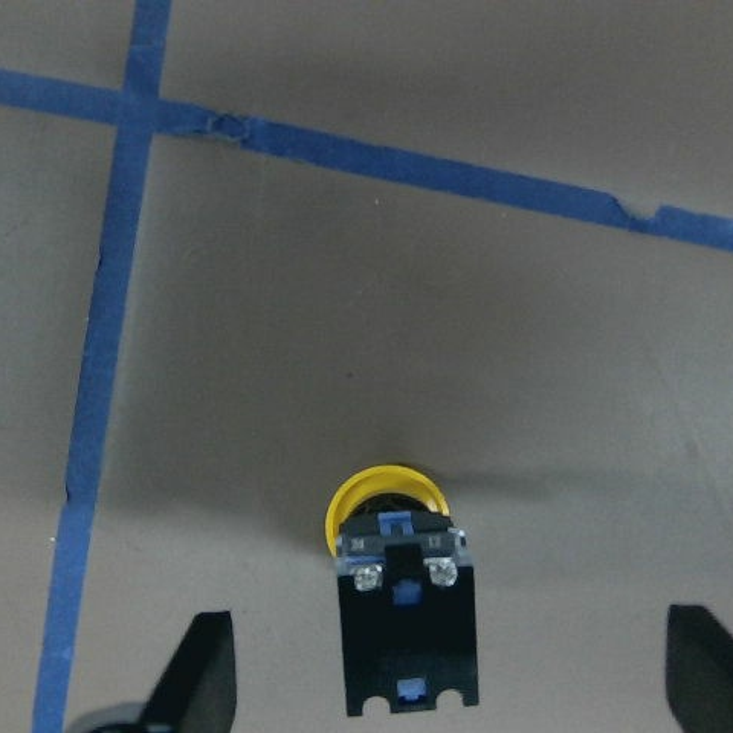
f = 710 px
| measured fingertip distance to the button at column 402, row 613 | 13 mm |
